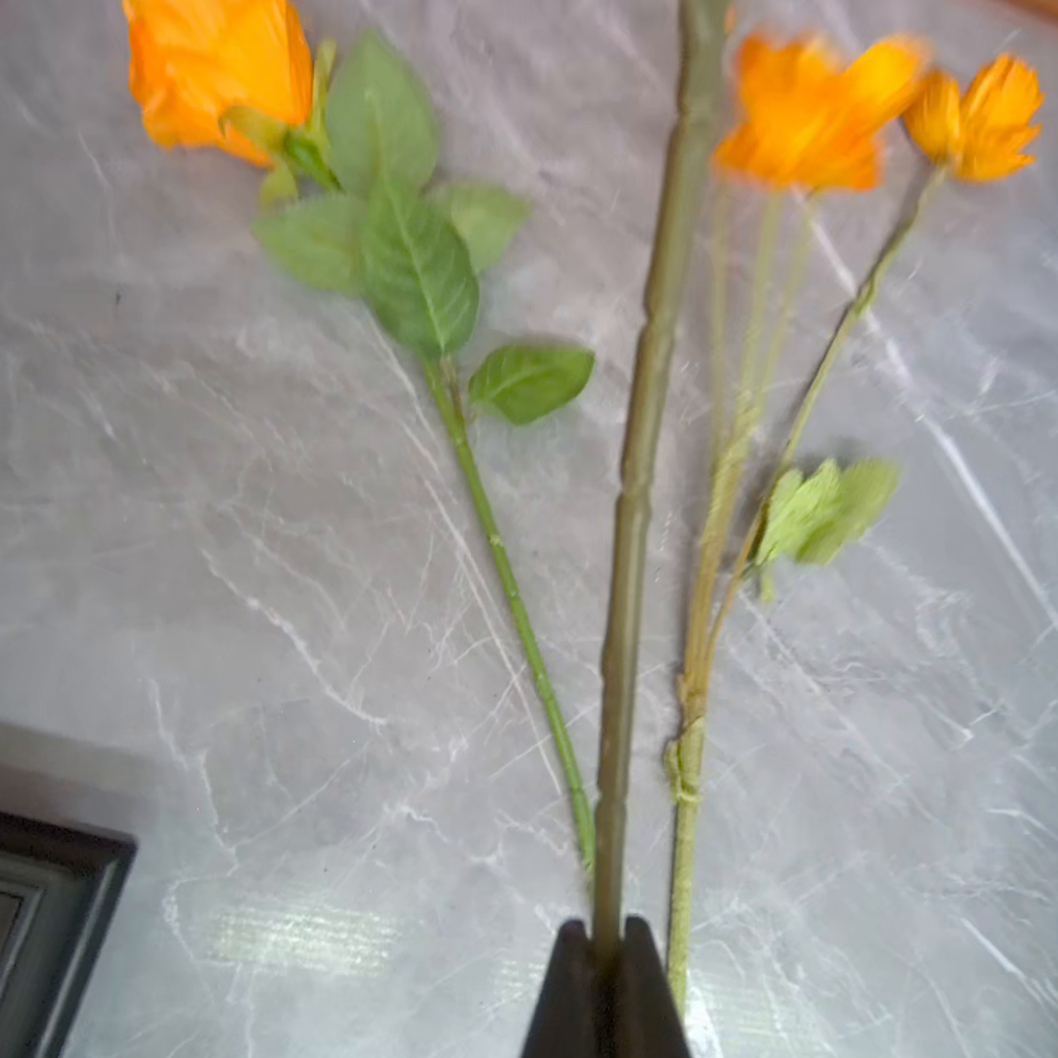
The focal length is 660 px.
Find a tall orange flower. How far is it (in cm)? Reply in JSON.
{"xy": [217, 52], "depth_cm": 22.5}
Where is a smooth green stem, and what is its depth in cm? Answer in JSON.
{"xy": [441, 385], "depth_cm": 25.8}
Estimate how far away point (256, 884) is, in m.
0.216
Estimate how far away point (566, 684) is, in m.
0.246
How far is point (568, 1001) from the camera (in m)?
0.076
